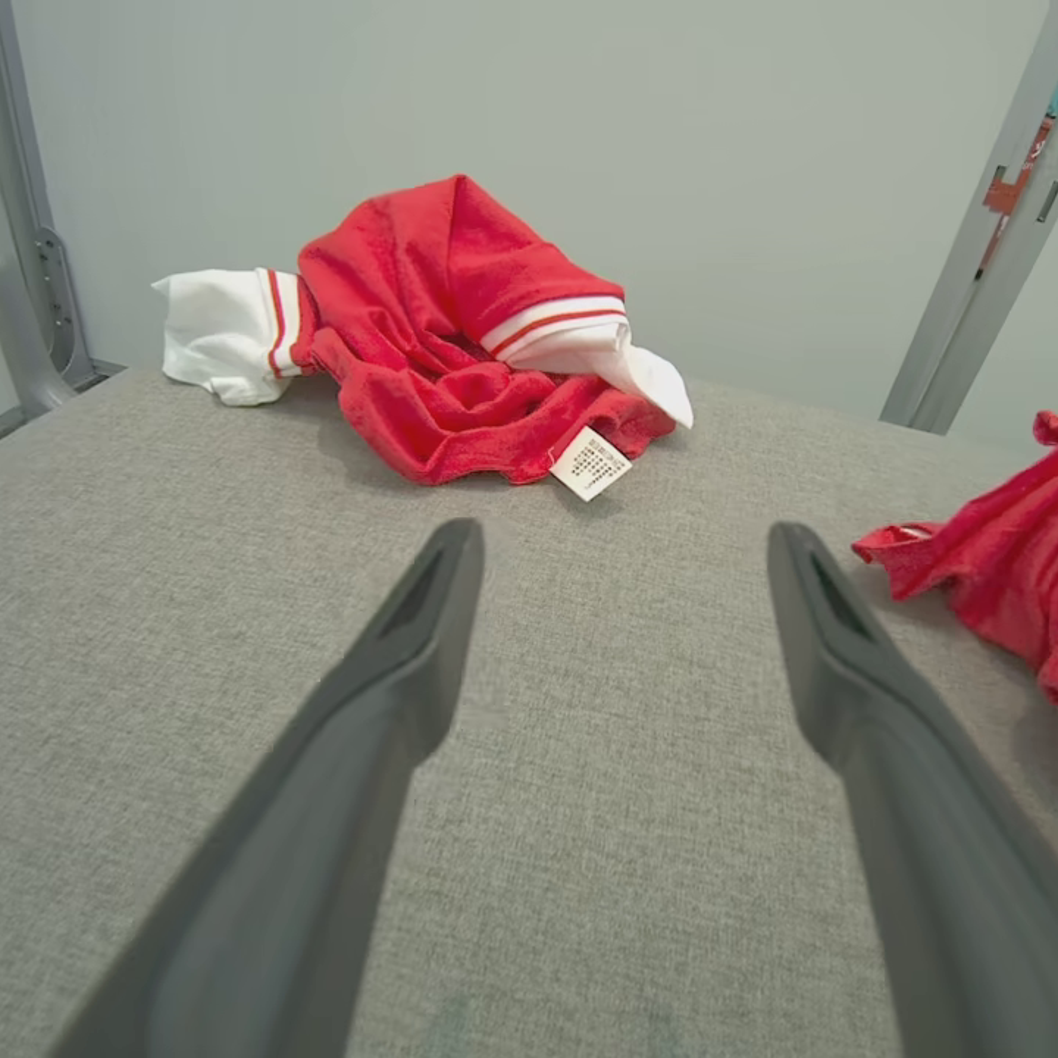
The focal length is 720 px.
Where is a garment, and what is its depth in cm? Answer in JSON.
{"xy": [443, 310], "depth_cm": 34.9}
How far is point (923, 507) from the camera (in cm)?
35.8
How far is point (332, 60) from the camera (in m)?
0.68
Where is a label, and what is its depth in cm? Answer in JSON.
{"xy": [592, 465], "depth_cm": 30.1}
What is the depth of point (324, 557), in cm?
26.3
